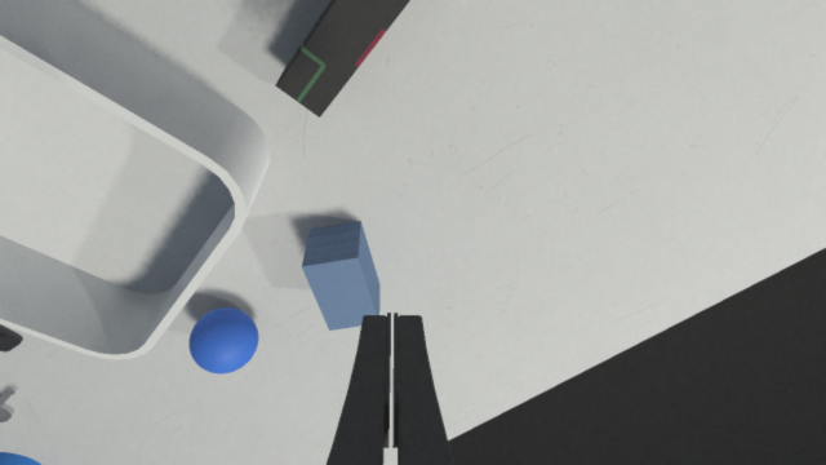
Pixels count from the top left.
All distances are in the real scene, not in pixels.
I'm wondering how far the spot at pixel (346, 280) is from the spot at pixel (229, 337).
91 mm
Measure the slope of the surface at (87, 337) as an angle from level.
90 deg
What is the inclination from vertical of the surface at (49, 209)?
90 deg
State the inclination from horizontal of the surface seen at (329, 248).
90 deg
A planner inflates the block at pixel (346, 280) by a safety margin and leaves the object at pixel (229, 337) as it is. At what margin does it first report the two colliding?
54 mm
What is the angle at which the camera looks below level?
52 deg
